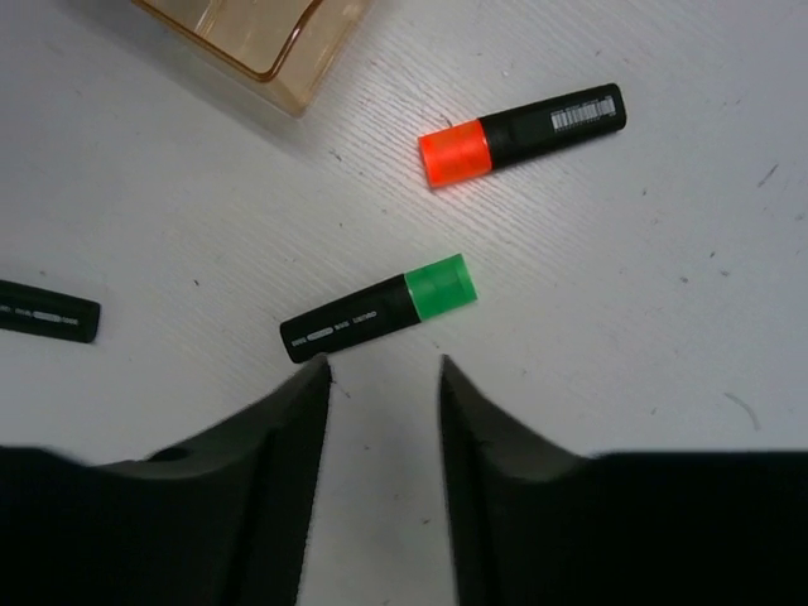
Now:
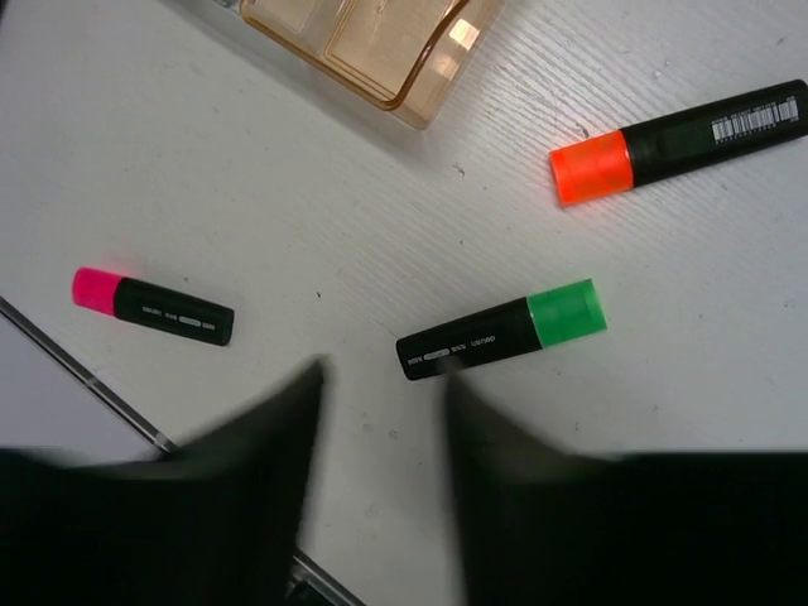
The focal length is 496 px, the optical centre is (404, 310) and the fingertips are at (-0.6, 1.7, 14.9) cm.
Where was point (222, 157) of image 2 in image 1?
[87, 142]
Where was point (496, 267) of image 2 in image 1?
[374, 247]
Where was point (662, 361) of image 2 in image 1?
[527, 328]
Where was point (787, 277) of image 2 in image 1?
[620, 248]
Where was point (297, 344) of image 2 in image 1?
[173, 336]
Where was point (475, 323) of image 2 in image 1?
[356, 301]
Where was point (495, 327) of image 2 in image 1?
[376, 303]
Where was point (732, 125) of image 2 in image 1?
[567, 117]
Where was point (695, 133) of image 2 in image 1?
[538, 123]
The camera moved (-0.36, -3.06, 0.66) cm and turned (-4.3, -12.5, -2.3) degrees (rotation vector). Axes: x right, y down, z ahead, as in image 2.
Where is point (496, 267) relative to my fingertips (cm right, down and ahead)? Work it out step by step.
Same point in image 1: (374, 247)
Lens distortion: small
Without the rotation = (374, 247) rotated by (4.3, 12.5, 2.3) degrees = (487, 209)
Shift in y = 209 − 267 = -58 px
Pixels from centre = 209 − 310 = -101 px
Depth = (focal length × move down − pixels from centre × move ahead) ÷ shift = (496 × (-3.06) − (-101) × 0.66) ÷ (-58) = (-1517.76 − (-66.66)) ÷ (-58) = -1451.1 ÷ (-58) = 25.0 cm
Right of the camera = (x − centre x) × depth ÷ focal length = (496 − 404) × 25.0 ÷ 496 = 4.6 cm
Down from the camera = (y − centre y) × depth ÷ focal length = (267 − 310) × 25.0 ÷ 496 = -2.2 cm
From the fingertips = (right, down, depth) − fingertips = (4.6, -2.2, 25.0) − (-0.6, 1.7, 14.9) = (5.2, -3.9, 10.1) cm
Between the fingers? no
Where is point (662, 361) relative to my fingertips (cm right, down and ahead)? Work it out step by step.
Same point in image 1: (527, 328)
Lens distortion: small
Without the rotation = (527, 328) rotated by (4.3, 12.5, 2.3) degrees = (650, 298)
Shift in y = 298 − 361 = -63 px
Pixels from centre = 298 − 310 = -12 px
Depth = (focal length × move down − pixels from centre × move ahead) ÷ shift = (496 × (-3.06) − (-12) × 0.66) ÷ (-63) = (-1517.76 − (-7.92)) ÷ (-63) = -1509.84 ÷ (-63) = 24.0 cm
Right of the camera = (x − centre x) × depth ÷ focal length = (662 − 404) × 24.0 ÷ 496 = 12.5 cm
Down from the camera = (y − centre y) × depth ÷ focal length = (361 − 310) × 24.0 ÷ 496 = 2.5 cm
From the fingertips = (right, down, depth) − fingertips = (12.5, 2.5, 24.0) − (-0.6, 1.7, 14.9) = (13.1, 0.8, 9.1) cm
Between the fingers? no
